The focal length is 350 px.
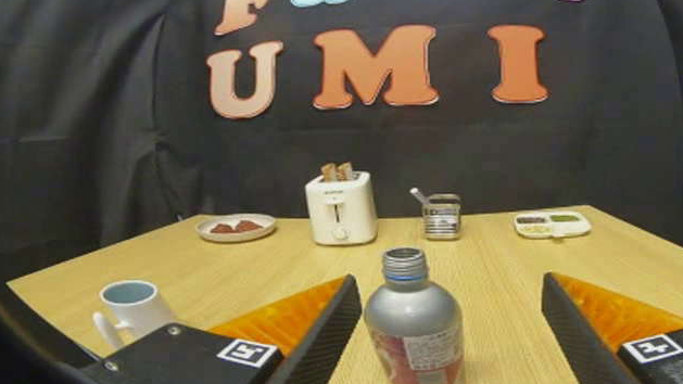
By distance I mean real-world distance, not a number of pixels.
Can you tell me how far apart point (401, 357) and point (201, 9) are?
141.4cm

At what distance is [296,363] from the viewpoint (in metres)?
0.087

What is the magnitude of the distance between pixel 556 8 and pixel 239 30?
1046 millimetres

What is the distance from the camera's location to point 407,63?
0.910m

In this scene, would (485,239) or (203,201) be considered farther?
(203,201)

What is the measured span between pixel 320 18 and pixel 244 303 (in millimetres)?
928

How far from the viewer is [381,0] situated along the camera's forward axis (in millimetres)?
903

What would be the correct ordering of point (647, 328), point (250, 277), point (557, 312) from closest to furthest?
point (647, 328) < point (557, 312) < point (250, 277)

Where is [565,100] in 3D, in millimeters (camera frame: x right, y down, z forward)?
(605, -284, 784)

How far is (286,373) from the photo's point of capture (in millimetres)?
82

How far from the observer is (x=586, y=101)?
76.3 centimetres

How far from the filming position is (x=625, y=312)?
84mm

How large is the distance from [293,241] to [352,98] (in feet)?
1.590

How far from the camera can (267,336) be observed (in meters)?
0.105

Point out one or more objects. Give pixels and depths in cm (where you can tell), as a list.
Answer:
- white toaster (342, 208): 75.3 cm
- wooden table (494, 274): 51.9 cm
- divided white tray (552, 225): 65.8 cm
- small glass jar (442, 216)

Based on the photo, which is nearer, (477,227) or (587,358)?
(587,358)

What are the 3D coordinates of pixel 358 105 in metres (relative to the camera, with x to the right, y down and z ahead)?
(0.044, -0.280, 0.973)

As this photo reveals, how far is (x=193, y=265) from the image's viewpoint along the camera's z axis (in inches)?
27.20
